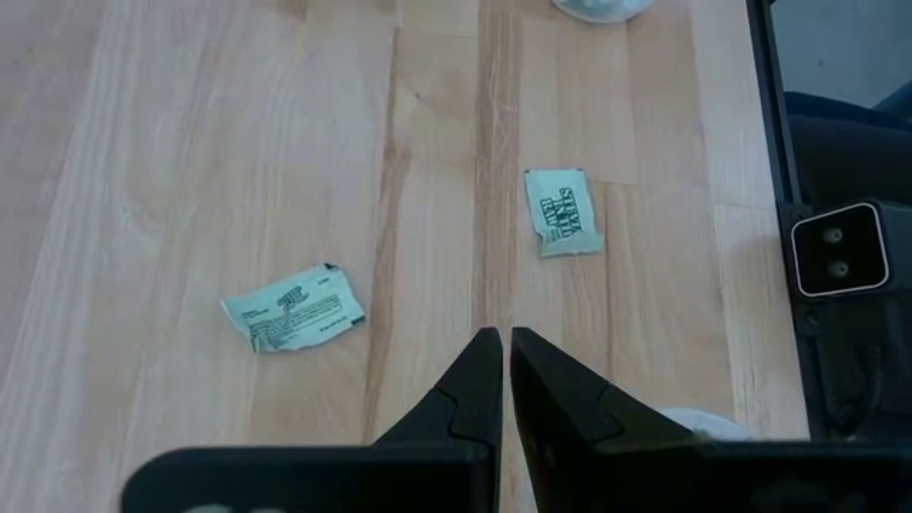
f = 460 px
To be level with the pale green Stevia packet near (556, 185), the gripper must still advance 14.5 cm.
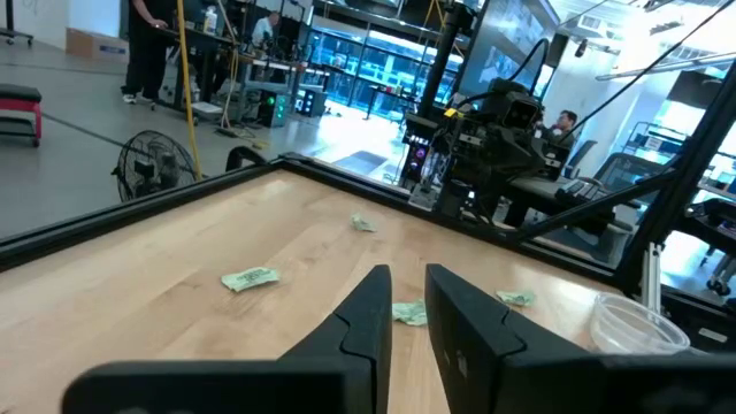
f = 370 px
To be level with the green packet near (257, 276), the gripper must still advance 25.7 cm.
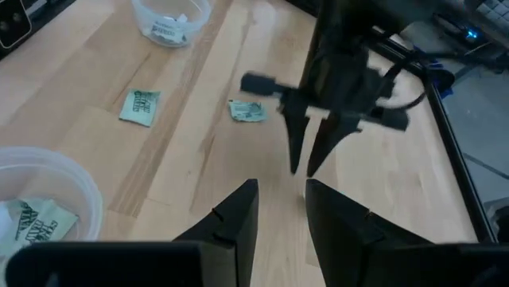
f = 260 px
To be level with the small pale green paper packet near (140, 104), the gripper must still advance 20.2 cm.
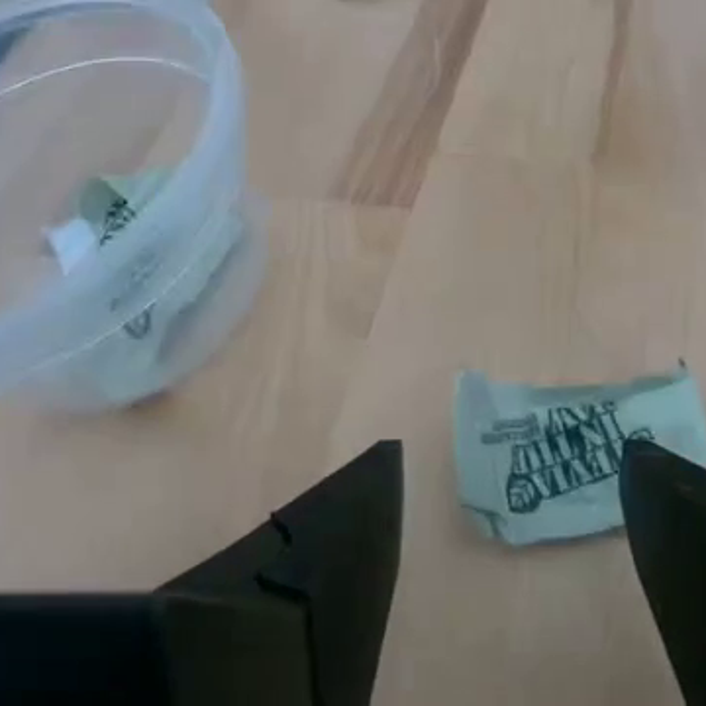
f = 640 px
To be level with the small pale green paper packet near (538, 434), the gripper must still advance 2.5 cm.
